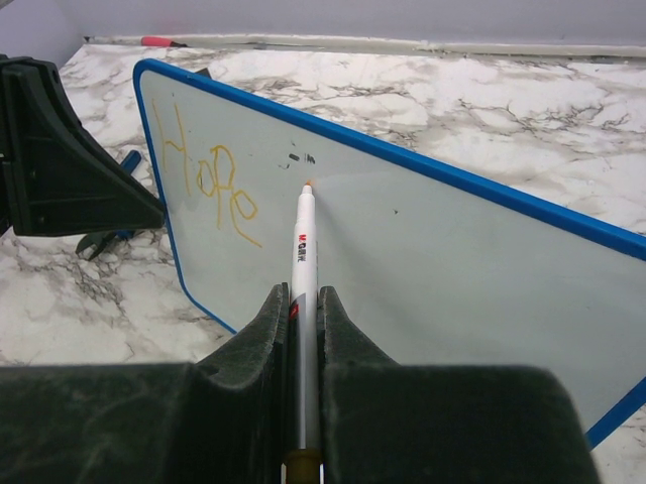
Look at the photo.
### I'd like the distance from the camera to the point at (351, 140).
16.5 centimetres

### How far does the white marker seen at (304, 247) sit from the point at (63, 271)?
39.2 centimetres

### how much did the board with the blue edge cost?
can't tell from the photo

### Which is further off, the white marker seen at (304, 247) or the point at (20, 122)?
the point at (20, 122)

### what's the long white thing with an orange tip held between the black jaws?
a marker pen

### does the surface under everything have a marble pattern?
yes, it's white with grey marble-like veins.

